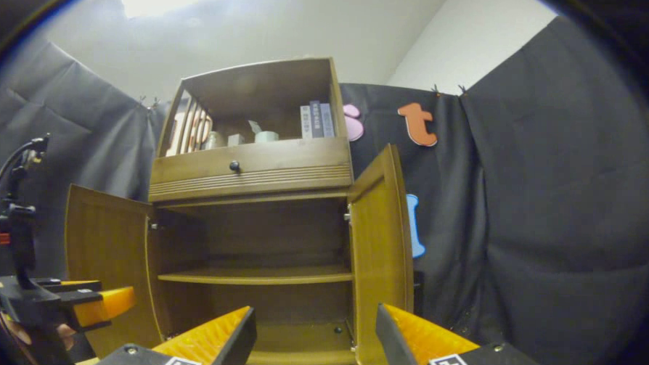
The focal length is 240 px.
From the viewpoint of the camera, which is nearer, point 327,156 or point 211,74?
point 327,156

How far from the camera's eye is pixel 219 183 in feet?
1.776

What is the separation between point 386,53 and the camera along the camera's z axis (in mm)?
2087

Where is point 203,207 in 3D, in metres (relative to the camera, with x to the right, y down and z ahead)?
(-0.440, 0.094, 0.761)

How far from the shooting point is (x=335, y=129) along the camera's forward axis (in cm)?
78.8

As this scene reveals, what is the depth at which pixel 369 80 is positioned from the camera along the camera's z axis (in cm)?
253.0

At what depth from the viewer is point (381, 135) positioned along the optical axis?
1062 millimetres

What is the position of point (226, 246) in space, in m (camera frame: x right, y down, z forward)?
(-0.376, 0.270, 0.804)

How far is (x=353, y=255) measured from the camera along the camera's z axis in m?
0.519

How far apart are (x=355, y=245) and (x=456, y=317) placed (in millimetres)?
855

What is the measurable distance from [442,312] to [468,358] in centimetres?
107.7

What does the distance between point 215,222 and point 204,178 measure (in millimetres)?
356

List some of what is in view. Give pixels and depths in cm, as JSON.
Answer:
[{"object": "brown wooden shoe cabinet", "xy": [252, 164], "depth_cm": 56.5}, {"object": "bare shelf", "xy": [256, 276], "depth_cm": 52.5}]

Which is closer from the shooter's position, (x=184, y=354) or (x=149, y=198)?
(x=184, y=354)

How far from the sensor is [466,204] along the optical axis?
0.940 metres

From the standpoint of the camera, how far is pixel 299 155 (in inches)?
22.82

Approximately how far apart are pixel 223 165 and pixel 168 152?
0.248 meters

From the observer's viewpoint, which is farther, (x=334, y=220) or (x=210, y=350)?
(x=334, y=220)
